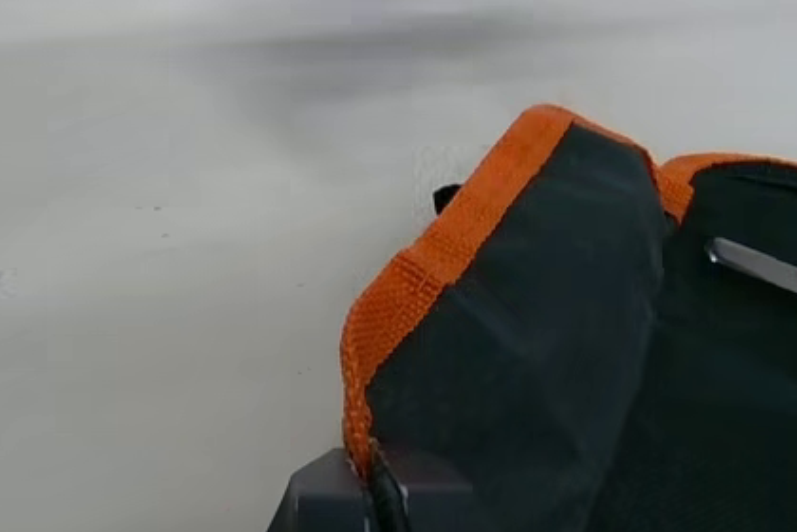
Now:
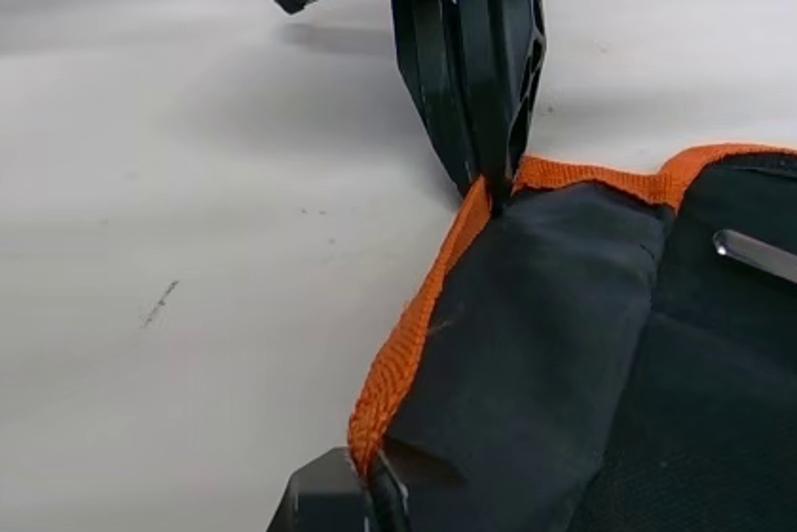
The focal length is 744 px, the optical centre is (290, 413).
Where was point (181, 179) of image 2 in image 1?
[12, 167]
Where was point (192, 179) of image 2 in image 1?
[24, 166]
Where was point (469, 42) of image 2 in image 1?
moved
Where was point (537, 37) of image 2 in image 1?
moved
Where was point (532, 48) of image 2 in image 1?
moved
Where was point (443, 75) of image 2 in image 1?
moved
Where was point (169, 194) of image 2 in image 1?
out of view
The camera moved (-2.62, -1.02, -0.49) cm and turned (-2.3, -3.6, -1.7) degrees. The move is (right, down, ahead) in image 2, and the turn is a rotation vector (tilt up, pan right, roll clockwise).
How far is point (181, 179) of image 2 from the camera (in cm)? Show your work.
Same point in image 1: (12, 167)
Lens distortion: small
Corrected for the turn = (12, 167) rotated by (2.3, 3.6, 1.7) degrees = (68, 132)
Parallax in x = 68 - 181 = -113 px
Pixels from centre = 68 - 290 = -222 px
Depth = (focal length * move right - pixels from centre * move ahead) / parallax = (744 * (-2.62) - (-222) * (-0.49)) / (-113) = (-1949.28 - 108.78) / (-113) = -2058.06 / (-113) = 18.2 cm
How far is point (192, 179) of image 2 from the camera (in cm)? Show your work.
Same point in image 1: (24, 166)
Lens distortion: small
Corrected for the turn = (24, 166) rotated by (2.3, 3.6, 1.7) degrees = (80, 131)
Parallax in x = 80 - 192 = -112 px
Pixels from centre = 80 - 290 = -210 px
Depth = (focal length * move right - pixels from centre * move ahead) / parallax = (744 * (-2.62) - (-210) * (-0.49)) / (-112) = (-1949.28 - 102.9) / (-112) = -2052.18 / (-112) = 18.3 cm
